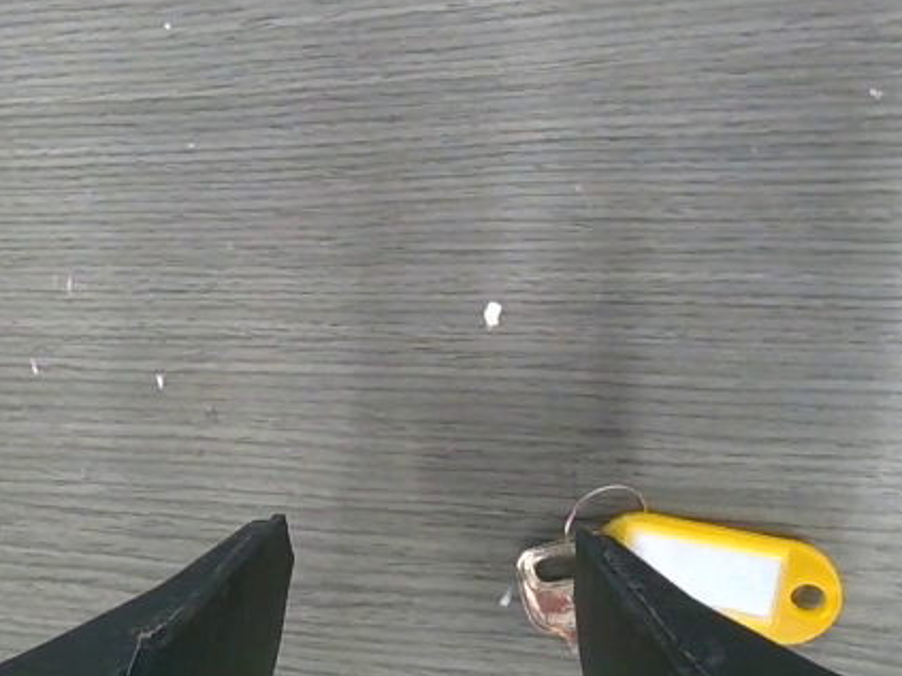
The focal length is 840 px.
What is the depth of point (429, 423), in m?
0.182
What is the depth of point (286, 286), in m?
0.185
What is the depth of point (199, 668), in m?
0.099
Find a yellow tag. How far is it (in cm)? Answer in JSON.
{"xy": [777, 587], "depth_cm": 16.4}
